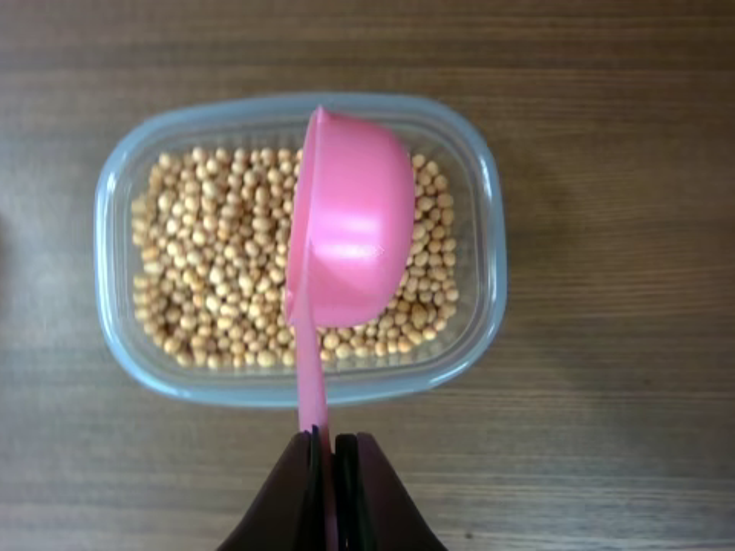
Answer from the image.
Operator: Guess how far the spot at 726,114 is from the lens.
Robot: approx. 27.7 centimetres
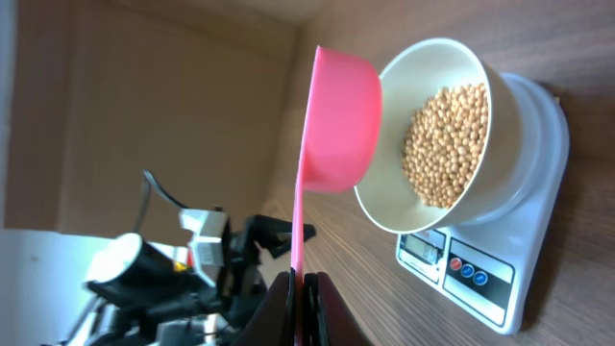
Operator: Guess how far the spot at 544,174 is from the lens.
Robot: approx. 23.5 centimetres
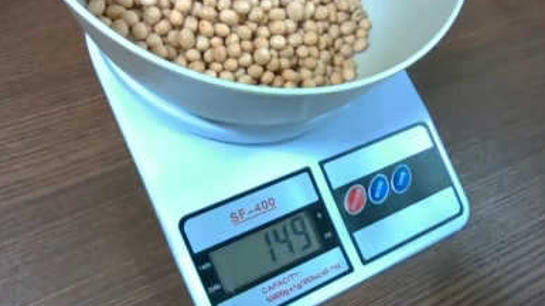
Operator: Guess how far the spot at 221,67 is from the lens.
Robot: approx. 19.9 centimetres
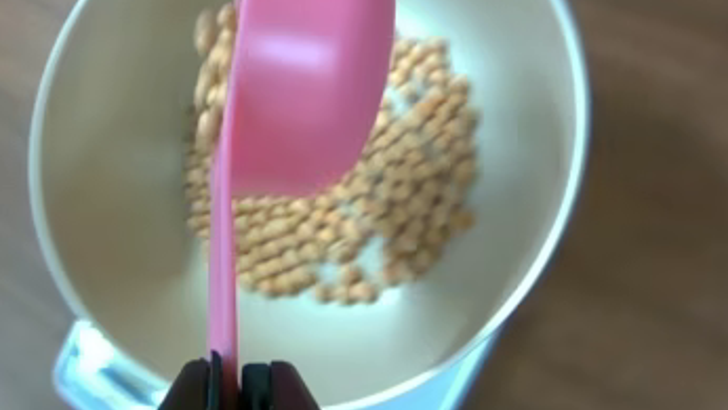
Operator: Guess how far the spot at 602,66 is from the lens.
Robot: approx. 27.9 centimetres
